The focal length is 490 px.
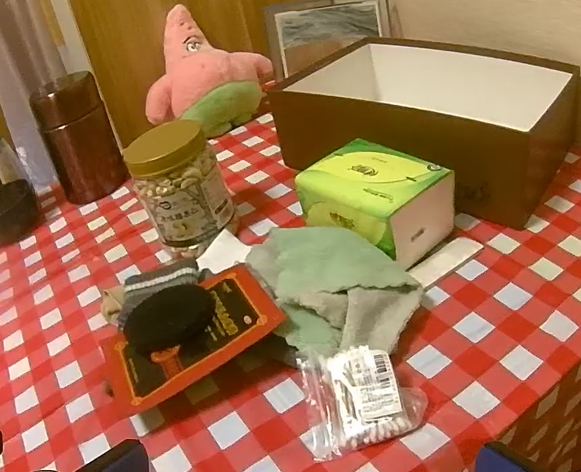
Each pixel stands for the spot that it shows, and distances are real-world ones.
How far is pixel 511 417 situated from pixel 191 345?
0.869ft

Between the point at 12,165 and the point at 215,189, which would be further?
the point at 12,165

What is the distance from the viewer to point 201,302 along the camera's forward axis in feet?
1.414

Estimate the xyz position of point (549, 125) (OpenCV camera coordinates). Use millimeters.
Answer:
(273, -129, 483)

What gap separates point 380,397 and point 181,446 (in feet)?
0.541

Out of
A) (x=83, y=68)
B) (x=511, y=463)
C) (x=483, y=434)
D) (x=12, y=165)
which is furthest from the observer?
(x=83, y=68)

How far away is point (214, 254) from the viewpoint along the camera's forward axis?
1.828ft

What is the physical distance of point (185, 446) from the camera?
370 millimetres

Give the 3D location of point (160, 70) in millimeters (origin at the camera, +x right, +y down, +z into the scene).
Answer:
(-239, -312, 879)

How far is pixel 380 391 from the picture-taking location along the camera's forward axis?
0.344 metres

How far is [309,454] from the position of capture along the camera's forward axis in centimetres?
34.5

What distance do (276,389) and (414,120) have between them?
0.307 m

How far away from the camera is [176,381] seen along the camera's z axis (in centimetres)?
38.3

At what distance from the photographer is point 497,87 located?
0.662 m

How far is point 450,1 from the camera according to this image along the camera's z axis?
725 millimetres

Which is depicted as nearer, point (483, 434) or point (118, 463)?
point (118, 463)

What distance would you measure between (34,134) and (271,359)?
1.451m

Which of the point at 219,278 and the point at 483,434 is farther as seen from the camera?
the point at 219,278

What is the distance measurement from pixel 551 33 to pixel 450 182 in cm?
32.7

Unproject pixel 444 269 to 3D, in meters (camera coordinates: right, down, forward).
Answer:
(0.148, 0.030, 0.469)

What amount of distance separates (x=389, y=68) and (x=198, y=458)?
25.56 inches

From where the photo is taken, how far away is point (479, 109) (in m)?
0.704

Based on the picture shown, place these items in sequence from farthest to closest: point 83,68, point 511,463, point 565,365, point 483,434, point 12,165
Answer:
1. point 83,68
2. point 12,165
3. point 565,365
4. point 483,434
5. point 511,463
